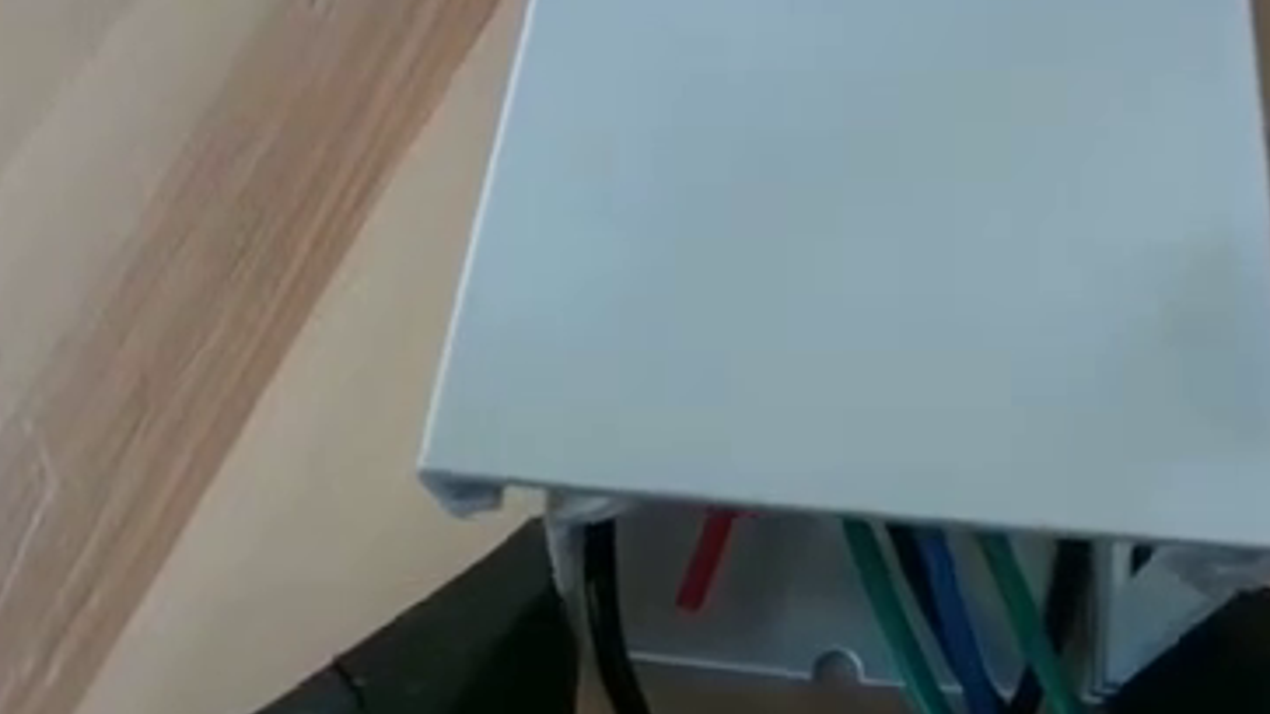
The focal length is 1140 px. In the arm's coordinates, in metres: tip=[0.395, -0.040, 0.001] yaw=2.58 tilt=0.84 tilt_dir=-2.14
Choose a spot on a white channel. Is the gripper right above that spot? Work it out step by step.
White channel: pixel (876, 152)
Going straight down, the gripper lands at: (845, 572)
Error right in the picture ~ 0.000 m
Error up in the picture ~ 0.017 m
Picture right, in the arm's axes = (cos(yaw), sin(yaw)) = (cos(2.58), sin(2.58)) = (-0.846, 0.533)
Picture up, in the arm's axes = (-sin(yaw), cos(yaw)) = (-0.533, -0.846)
Move = error right * picture right + error up * picture up = 0.000 * (-0.846, 0.533) + 0.017 * (-0.533, -0.846) = (-0.009, -0.014) m
Target = tip + move = (0.395, -0.040) + (-0.009, -0.014) = (0.386, -0.054) m
Distance to move = sqrt((-0.009)**2 + (-0.014)**2) = 0.017 m
Lined up (within 0.02 m)? 0.017 < 0.02, so yes
